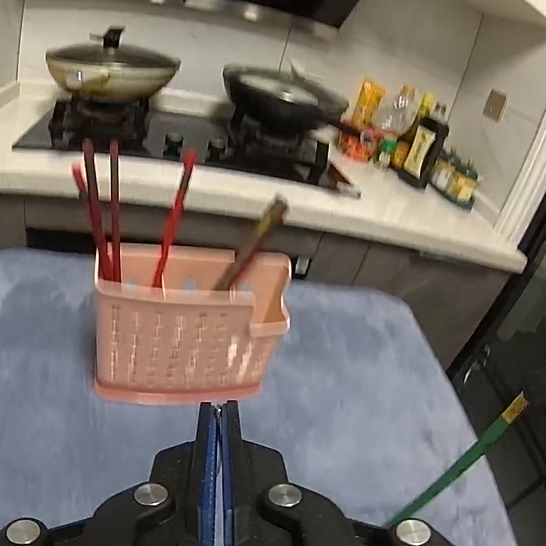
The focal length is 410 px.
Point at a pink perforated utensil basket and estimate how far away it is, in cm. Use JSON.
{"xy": [185, 340], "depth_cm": 37.6}
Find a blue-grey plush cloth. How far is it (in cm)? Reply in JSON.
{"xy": [3, 432], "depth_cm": 35.2}
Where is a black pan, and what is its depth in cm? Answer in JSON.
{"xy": [286, 104], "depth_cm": 82.0}
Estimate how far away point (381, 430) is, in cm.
45.3
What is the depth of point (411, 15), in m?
0.977
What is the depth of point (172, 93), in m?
1.107
